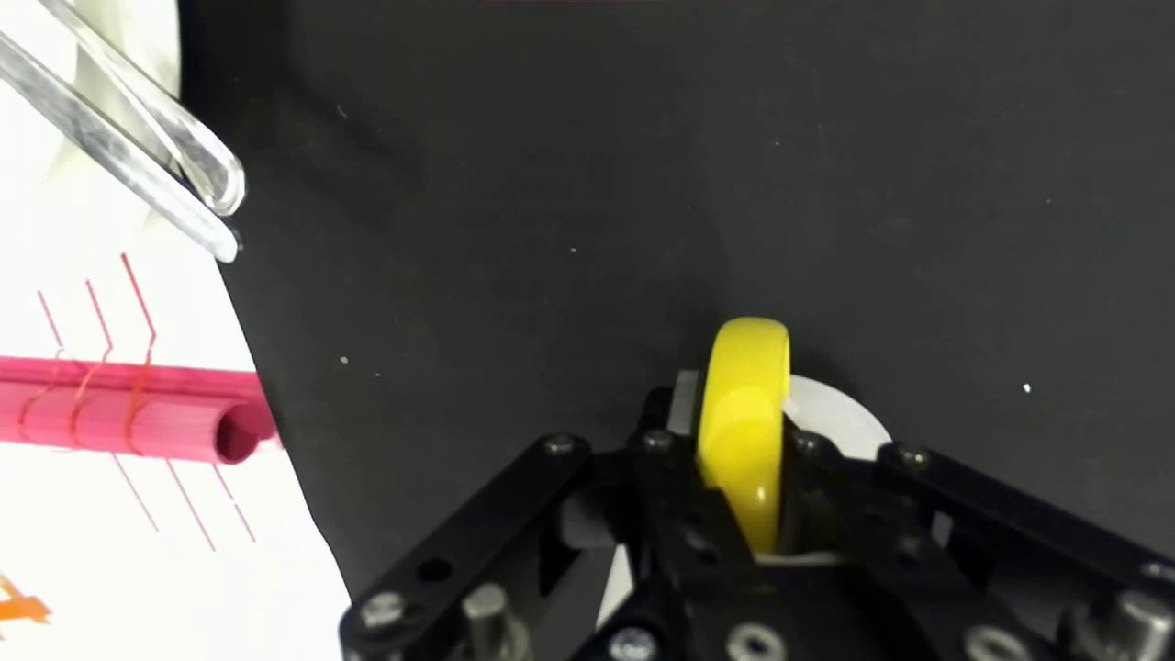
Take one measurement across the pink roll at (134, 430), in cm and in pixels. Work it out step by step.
Actual span ≈ 2.5 cm
Opposite edges: (133, 454), (137, 394)
Span in the image = √((137 − 133)² + (454 − 394)²) = 60 px
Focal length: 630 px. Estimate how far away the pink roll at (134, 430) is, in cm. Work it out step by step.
Depth = focal length × actual span ÷ span in the image = 630 × 2.5 ÷ 60 = 26.2 cm
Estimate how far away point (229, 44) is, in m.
0.196
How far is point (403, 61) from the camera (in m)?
0.186
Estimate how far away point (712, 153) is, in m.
0.178
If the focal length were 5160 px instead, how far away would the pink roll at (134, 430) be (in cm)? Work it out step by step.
Depth = focal length × actual span ÷ span in the image = 5160 × 2.5 ÷ 60 = 215.0 cm
